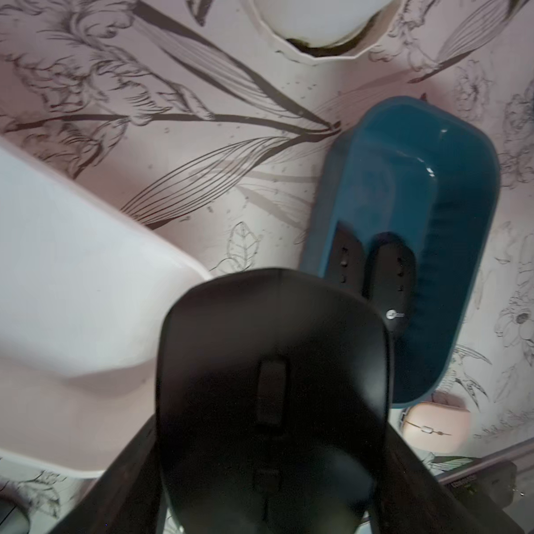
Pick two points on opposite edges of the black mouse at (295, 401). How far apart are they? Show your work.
Physical size ≈ 5.8 cm
Edge pixels: (156, 401), (390, 401)
Size in pixels = 390 − 156 = 234 px
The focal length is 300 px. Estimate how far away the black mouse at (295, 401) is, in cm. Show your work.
Depth = focal length × physical size / size in pixels = 300 × 5.8 / 234 = 7.4 cm
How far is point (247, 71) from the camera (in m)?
0.254
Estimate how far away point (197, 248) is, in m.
0.266
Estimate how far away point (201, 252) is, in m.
0.268
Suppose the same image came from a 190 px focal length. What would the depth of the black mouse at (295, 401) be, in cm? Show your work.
Depth = focal length × physical size / size in pixels = 190 × 5.8 / 234 = 4.7 cm
